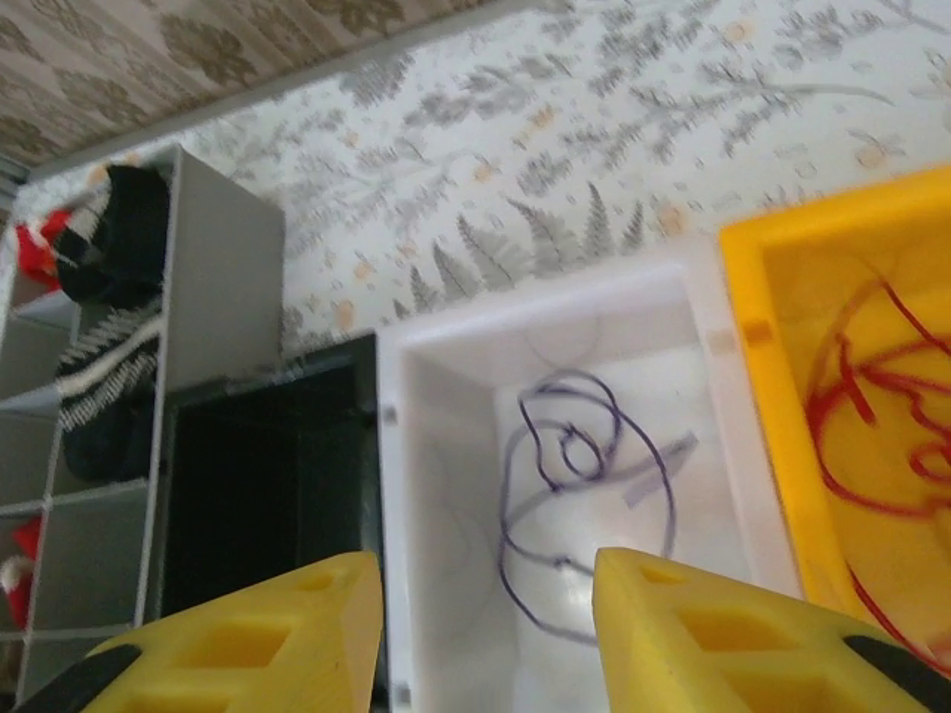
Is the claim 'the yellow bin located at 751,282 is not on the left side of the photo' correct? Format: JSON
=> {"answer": "yes"}
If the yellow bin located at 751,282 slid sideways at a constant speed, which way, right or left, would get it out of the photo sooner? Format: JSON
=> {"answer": "right"}
